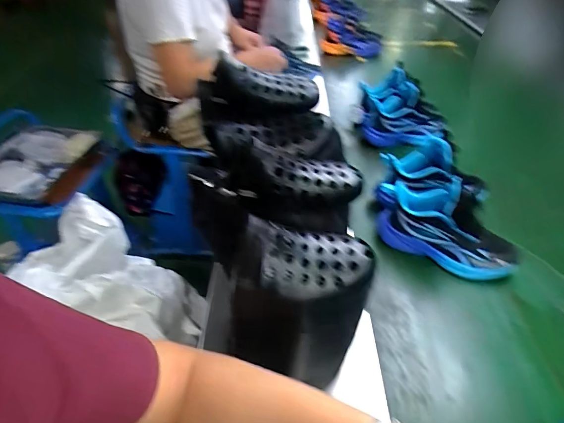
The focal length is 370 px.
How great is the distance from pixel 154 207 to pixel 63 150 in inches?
13.65

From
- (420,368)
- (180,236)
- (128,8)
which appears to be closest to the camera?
(420,368)

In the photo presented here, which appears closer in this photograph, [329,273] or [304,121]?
[329,273]

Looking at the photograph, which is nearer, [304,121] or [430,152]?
[304,121]

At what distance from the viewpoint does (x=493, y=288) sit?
2.043 feet

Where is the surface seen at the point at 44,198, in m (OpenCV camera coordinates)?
(-0.644, -0.036, 1.000)

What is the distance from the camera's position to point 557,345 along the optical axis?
53.9 centimetres

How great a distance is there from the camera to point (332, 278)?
353 mm

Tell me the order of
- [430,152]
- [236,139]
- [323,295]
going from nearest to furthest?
1. [323,295]
2. [236,139]
3. [430,152]

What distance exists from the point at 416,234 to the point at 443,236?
44 mm

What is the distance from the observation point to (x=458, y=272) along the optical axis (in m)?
0.632

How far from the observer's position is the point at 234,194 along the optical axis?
400 millimetres

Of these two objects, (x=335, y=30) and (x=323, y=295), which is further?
(x=335, y=30)

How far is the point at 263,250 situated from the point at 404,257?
426 mm

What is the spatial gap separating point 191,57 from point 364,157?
48.1cm

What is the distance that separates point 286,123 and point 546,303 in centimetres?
50.7

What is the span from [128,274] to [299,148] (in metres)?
0.399

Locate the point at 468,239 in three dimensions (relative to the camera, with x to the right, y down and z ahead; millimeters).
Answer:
(303, 46, 600)

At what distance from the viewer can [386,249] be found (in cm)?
68.7

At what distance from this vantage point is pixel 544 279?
62.3 cm

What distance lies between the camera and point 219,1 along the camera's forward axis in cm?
95.9

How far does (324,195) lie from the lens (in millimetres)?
388

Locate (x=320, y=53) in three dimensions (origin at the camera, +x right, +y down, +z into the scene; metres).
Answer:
(0.160, -0.658, 1.535)
